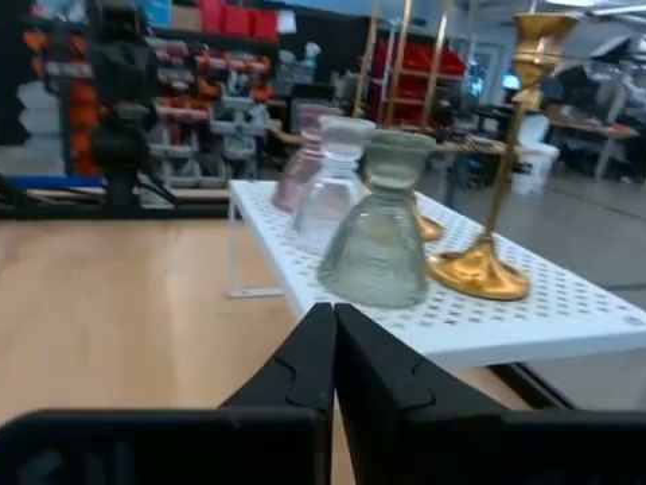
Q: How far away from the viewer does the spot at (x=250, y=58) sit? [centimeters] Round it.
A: Roughly 218 cm.
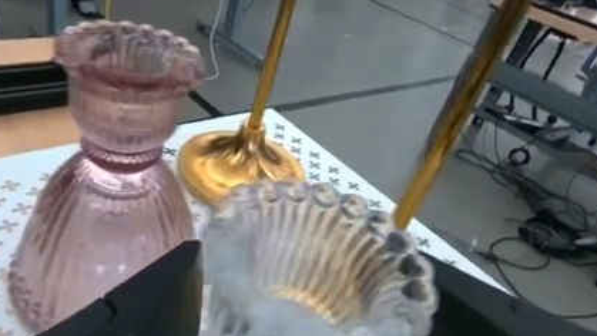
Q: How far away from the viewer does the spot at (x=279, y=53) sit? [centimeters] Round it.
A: Roughly 20 cm.
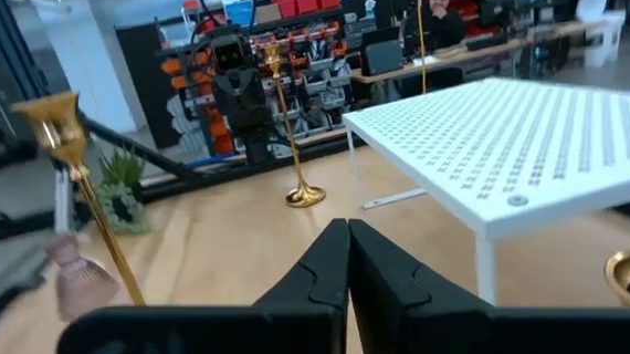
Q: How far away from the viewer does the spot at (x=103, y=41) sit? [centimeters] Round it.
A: Roughly 364 cm.
